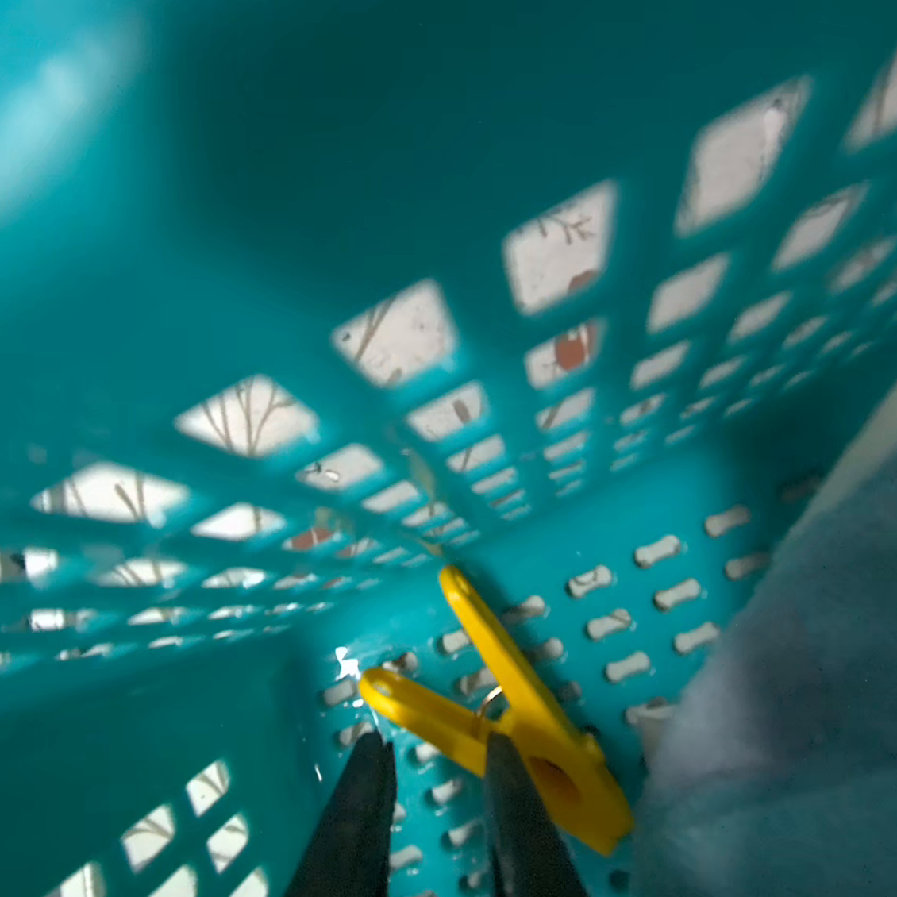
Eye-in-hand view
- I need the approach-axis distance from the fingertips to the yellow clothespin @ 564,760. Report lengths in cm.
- 0.8 centimeters
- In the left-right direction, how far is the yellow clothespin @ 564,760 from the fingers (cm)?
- right by 2.5 centimeters
